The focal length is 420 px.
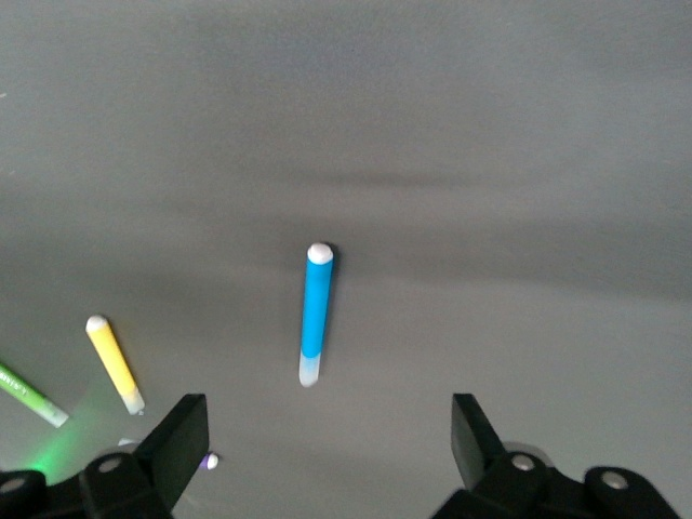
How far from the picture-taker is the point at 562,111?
179 millimetres

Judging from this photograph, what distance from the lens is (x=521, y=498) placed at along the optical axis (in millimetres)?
90

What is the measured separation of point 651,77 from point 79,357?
0.473 metres

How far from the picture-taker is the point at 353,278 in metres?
0.262

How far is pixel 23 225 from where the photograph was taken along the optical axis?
30.0 cm

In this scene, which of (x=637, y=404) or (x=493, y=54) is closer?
(x=493, y=54)

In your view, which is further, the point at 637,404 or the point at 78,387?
the point at 78,387

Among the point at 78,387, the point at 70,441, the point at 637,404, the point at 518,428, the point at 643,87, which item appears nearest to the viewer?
the point at 643,87

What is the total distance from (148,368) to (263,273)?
0.611 ft

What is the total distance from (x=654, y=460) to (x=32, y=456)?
29.30 inches

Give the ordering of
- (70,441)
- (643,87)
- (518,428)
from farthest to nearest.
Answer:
(70,441), (518,428), (643,87)

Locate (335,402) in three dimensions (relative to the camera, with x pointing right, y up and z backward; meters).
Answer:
(-0.011, -0.117, -0.347)

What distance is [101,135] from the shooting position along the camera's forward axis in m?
0.239

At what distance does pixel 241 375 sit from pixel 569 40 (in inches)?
12.56

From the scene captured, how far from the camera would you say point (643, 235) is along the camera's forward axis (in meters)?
0.204

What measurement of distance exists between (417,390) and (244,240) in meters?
0.169

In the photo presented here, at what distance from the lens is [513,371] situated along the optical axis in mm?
280

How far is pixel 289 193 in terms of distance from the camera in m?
0.234

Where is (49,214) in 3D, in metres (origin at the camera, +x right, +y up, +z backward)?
(-0.208, 0.032, -0.288)

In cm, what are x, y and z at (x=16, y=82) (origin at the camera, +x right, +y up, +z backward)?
(-18.4, 9.9, -23.0)

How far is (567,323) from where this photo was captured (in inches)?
9.70

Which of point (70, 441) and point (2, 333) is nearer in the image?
point (2, 333)

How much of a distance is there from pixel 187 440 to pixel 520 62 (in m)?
0.190
